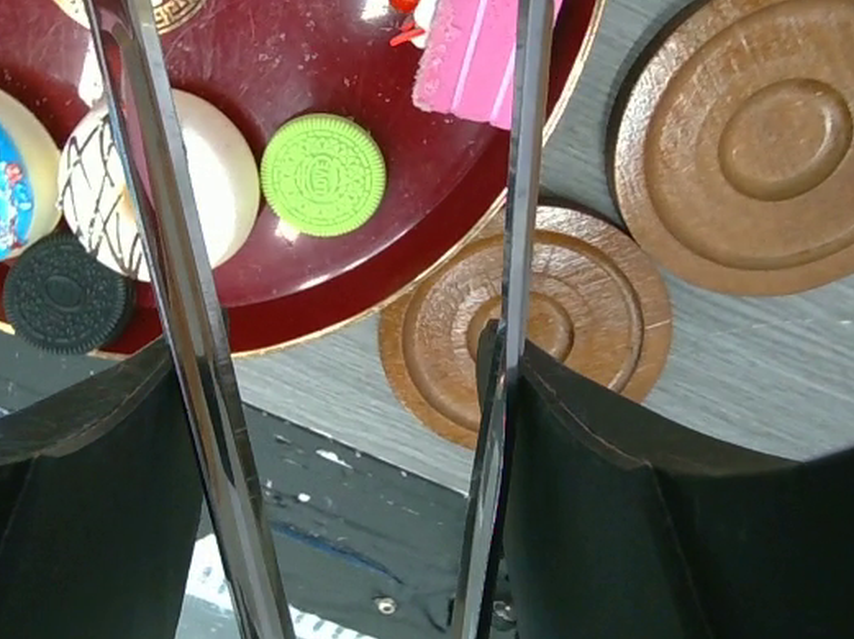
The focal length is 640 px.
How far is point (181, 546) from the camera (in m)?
0.114
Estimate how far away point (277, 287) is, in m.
0.251
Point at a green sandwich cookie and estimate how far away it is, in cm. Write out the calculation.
Location: (322, 174)
Edge pixels: (259, 176), (386, 176)
Apparent size = 386 − 259 = 127 px
True size ≈ 4.4 cm
Distance from the camera = focal length × true size ÷ apparent size = 640 × 4.4 ÷ 127 = 22.2 cm
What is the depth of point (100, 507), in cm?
7.9
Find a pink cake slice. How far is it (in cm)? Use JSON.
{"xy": [499, 10], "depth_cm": 17.9}
